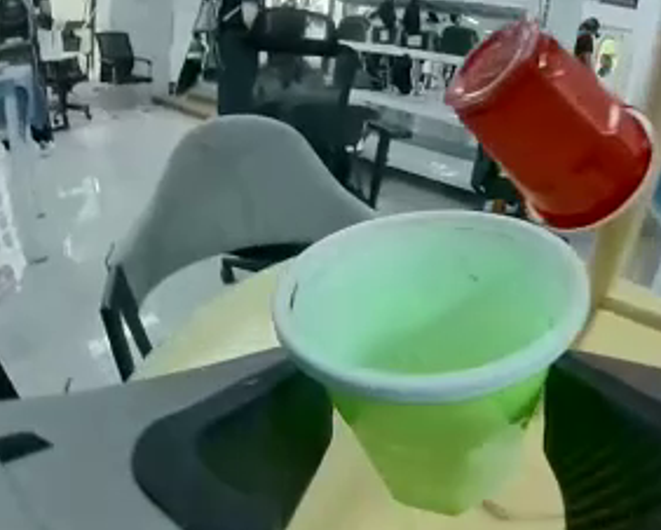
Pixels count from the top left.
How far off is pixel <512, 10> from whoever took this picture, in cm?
about 169.1 cm
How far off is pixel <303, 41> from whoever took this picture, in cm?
about 120.2 cm
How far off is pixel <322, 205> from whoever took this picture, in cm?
about 76.0 cm
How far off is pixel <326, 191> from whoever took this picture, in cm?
about 75.0 cm
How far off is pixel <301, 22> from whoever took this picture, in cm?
about 116.9 cm
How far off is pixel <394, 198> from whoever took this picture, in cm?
about 251.1 cm
